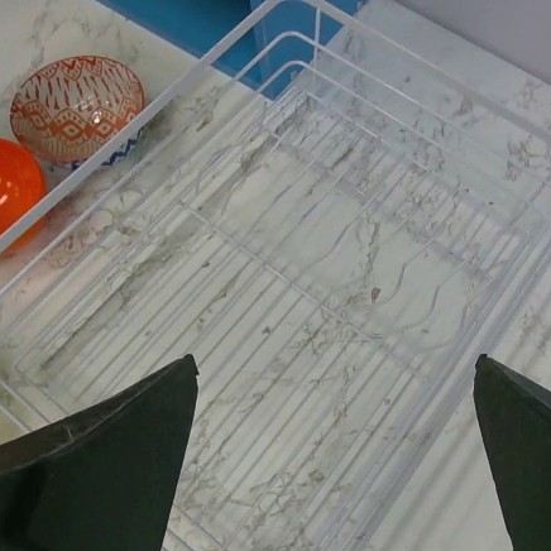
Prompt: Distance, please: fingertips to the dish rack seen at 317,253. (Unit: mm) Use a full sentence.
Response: The distance separating the dish rack seen at 317,253 from the fingertips is 316 mm.

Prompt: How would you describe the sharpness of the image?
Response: The image is somewhat soft and grainy, with limited fine detail.

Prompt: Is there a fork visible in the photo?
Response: No, there is no fork visible in the photo.

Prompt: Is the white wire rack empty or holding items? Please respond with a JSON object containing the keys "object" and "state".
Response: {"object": "white wire rack", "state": "empty"}

